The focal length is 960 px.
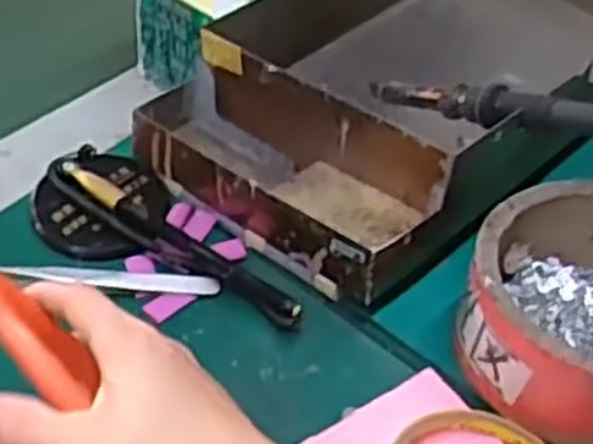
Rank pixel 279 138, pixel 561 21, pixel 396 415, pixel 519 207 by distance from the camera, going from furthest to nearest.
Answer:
pixel 561 21
pixel 279 138
pixel 519 207
pixel 396 415

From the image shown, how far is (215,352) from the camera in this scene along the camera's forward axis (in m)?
0.44

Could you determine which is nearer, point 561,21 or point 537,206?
point 537,206

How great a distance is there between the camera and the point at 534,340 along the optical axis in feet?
1.26

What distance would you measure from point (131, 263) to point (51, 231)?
0.05 metres

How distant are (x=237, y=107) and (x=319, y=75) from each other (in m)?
0.09

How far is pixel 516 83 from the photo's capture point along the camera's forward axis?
1.939 feet

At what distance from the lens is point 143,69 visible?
57.4cm

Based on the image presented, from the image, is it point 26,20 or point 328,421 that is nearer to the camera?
point 328,421

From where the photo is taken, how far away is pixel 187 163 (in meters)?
0.48

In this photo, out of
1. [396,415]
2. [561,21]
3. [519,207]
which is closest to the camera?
[396,415]

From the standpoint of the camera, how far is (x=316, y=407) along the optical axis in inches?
16.51

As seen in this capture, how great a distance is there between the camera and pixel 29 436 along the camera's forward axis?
0.30 metres

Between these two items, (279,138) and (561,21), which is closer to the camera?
(279,138)

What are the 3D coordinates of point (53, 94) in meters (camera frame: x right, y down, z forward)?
(-0.147, -0.076, 0.577)

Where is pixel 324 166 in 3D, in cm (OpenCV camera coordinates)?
(1.4, -2.7, 48.0)

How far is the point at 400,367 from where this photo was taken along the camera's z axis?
43.0 centimetres

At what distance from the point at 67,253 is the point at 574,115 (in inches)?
9.92

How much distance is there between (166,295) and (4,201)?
0.344ft

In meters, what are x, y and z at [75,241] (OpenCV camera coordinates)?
(-0.110, 0.010, 0.475)

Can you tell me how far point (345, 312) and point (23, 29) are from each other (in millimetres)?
319

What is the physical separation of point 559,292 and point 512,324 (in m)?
0.07

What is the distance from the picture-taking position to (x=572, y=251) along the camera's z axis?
19.12 inches
